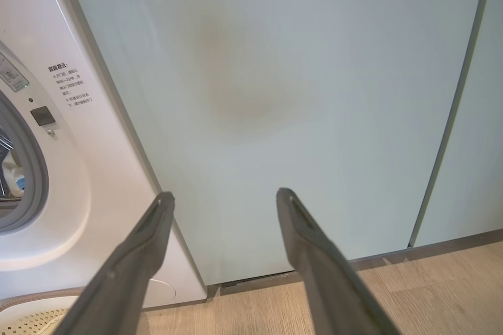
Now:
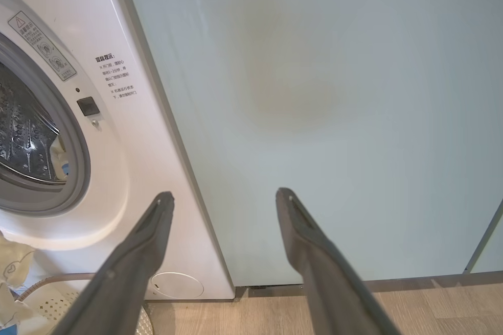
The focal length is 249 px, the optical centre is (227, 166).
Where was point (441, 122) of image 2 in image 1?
[370, 114]
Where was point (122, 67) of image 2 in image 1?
[76, 75]
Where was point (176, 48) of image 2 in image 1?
[129, 56]
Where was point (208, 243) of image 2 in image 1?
[175, 245]
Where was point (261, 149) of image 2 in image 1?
[218, 148]
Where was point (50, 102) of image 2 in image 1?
[2, 114]
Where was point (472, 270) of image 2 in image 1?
[414, 244]
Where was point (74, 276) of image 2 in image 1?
[37, 295]
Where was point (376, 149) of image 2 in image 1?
[319, 142]
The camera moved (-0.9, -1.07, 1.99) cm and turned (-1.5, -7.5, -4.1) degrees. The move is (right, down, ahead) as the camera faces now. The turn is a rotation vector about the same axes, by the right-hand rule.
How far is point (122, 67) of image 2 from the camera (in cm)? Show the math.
Same point in image 1: (76, 75)
Lens distortion: small
Corrected for the turn = (76, 75) rotated by (1.5, 7.5, 4.1) degrees = (123, 65)
Shift in y = 65 - 67 = -2 px, too small to triangulate
Depth ~ 26.2 cm
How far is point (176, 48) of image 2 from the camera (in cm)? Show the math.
Same point in image 1: (129, 56)
Lens distortion: small
Corrected for the turn = (129, 56) rotated by (1.5, 7.5, 4.1) degrees = (172, 47)
Shift in x = 172 - 176 = -4 px, too small to triangulate
Depth ~ 24.5 cm
